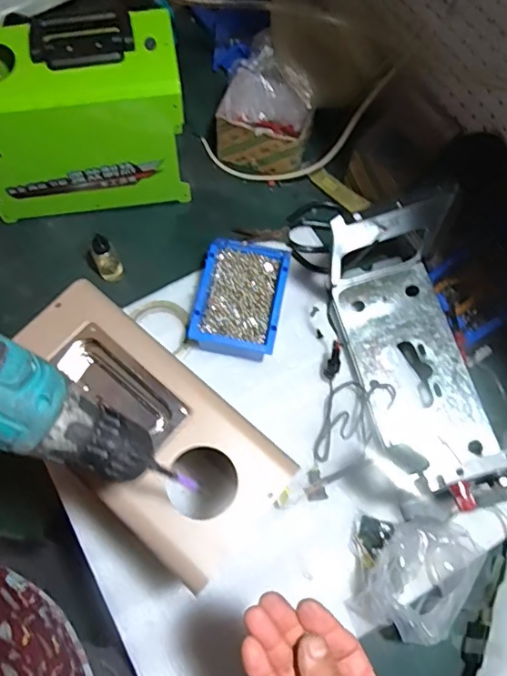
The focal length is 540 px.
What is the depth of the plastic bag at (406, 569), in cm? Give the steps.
Endpoints: (464, 530), (401, 641)
Actual size ≈ 14.9 cm
Size in pixels = √((464 − 401)² + (641 − 530)²) = 128 px
Depth = focal length × actual size / size in pixels = 540 × 14.9 / 128 = 62.9 cm
